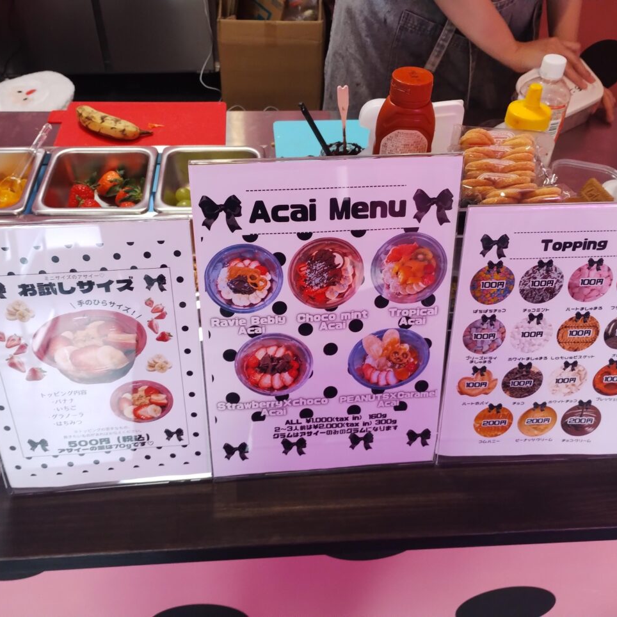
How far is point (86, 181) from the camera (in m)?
0.944
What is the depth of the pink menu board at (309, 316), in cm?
56.4
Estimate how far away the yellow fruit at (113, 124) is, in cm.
109.2
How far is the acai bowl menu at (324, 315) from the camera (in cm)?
56.4
